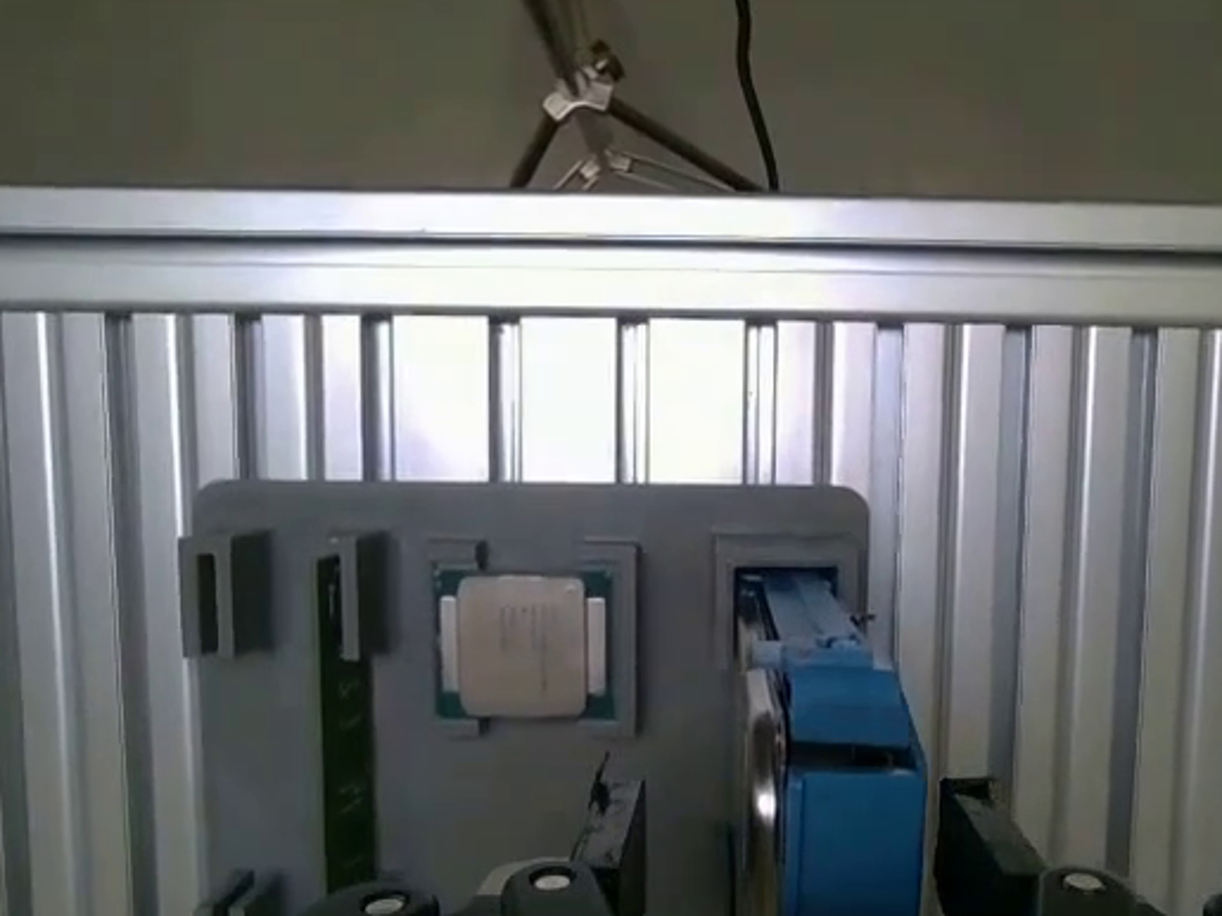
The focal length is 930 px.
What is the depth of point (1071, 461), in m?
0.292
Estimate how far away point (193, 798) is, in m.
0.295
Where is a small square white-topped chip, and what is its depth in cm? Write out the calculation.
Position in the image: (520, 622)
Opposite edges: (522, 577), (522, 717)
Size in pixels = 717 - 577 = 140 px
Real size ≈ 4.2 cm
Distance = focal length * real size / size in pixels = 930 * 4.2 / 140 = 27.9 cm
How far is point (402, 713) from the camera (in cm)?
28.6
